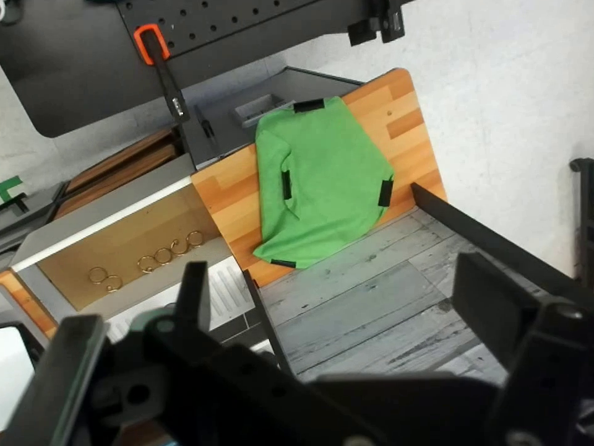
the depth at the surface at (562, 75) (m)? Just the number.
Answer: 1.495
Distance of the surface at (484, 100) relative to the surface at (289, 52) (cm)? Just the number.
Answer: 64.6
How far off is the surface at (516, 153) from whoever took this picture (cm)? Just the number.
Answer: 156.6
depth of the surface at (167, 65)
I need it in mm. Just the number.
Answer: 506
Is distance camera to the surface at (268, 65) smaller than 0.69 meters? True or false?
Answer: False
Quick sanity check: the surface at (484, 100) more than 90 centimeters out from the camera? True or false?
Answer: True
